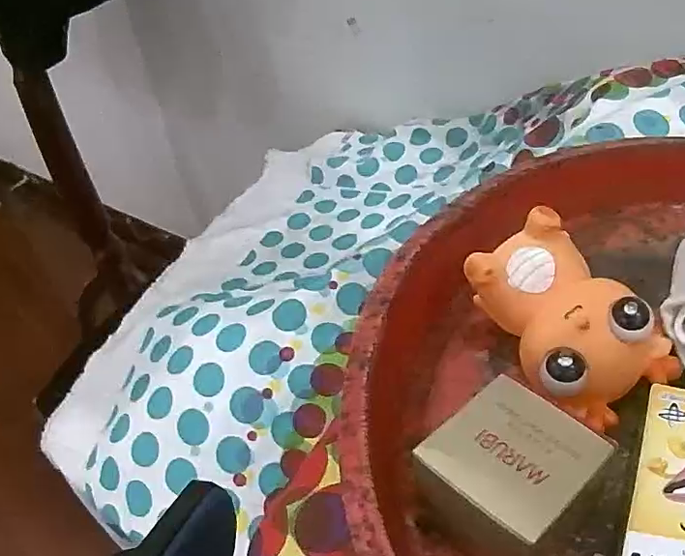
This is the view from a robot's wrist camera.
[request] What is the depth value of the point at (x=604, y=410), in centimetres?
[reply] Roughly 19.0 cm.
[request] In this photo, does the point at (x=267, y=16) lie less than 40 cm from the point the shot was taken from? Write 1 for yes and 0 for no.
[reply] 0
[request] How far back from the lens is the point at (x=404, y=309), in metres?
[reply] Around 0.229 m.
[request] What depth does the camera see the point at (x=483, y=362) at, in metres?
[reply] The camera is 0.235 m from the point at (x=483, y=362).
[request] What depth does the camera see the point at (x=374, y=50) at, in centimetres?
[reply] 63.4 cm, roughly.
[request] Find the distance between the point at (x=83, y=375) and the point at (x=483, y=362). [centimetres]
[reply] roughly 37.9 cm
